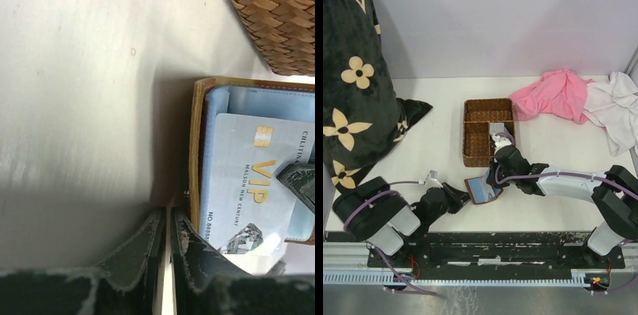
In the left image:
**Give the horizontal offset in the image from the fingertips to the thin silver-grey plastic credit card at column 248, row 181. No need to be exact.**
4 centimeters right.

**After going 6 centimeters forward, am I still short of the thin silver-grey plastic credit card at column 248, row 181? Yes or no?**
No.

